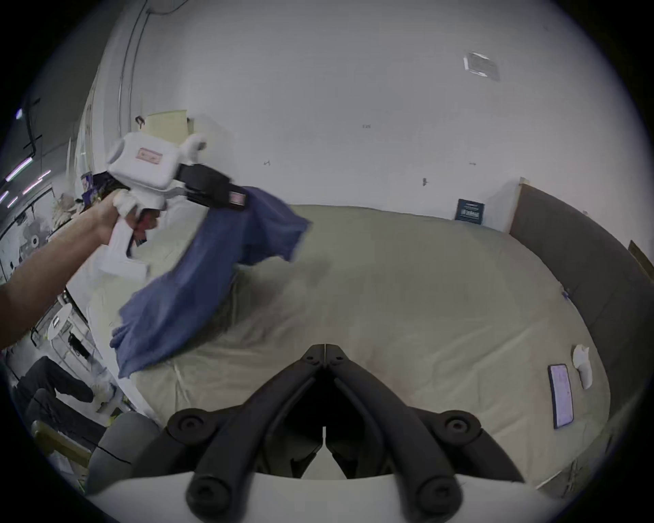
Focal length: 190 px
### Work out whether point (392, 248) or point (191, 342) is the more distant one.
Point (392, 248)

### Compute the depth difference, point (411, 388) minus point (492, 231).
-0.534 m

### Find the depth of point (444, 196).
0.916 m

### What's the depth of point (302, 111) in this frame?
0.895 m

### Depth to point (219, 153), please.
1.180 m

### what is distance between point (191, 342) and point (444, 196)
1.235 m

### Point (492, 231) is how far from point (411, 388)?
0.995 m

